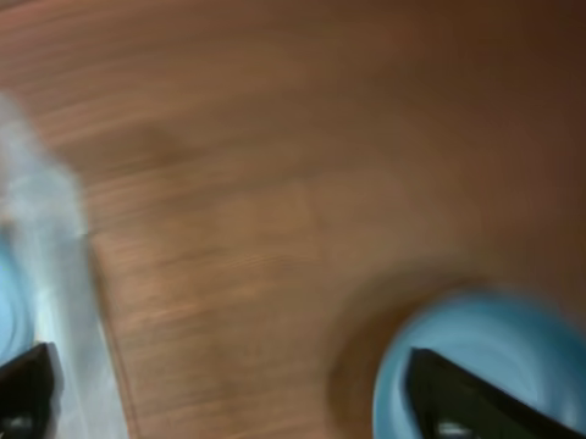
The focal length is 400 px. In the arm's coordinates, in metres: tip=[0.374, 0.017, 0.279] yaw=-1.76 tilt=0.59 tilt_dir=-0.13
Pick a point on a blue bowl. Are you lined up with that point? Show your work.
Blue bowl: pixel (508, 340)
Where the gripper would land: (252, 303)
Gap right in the image ≈ 0.238 m
Gap up in the image ≈ -0.031 m
Image right, in the arm's axes = (cos(yaw), sin(yaw)) = (cos(-1.76), sin(-1.76)) = (-0.188, -0.982)
Image up, in the arm's axes = (-sin(yaw), cos(yaw)) = (0.982, -0.188)
Move = gap right * image right + gap up * image up = 0.238 * (-0.188, -0.982) + (-0.031) * (0.982, -0.188) = (-0.075, -0.228) m
Goal = tip + move = (0.374, 0.017) + (-0.075, -0.228) = (0.299, -0.211) m
Length of the move = sqrt((-0.075)^2 + (-0.228)^2) = 0.240 m
Lined up (within 0.02 m)? 0.240 >= 0.02, so no
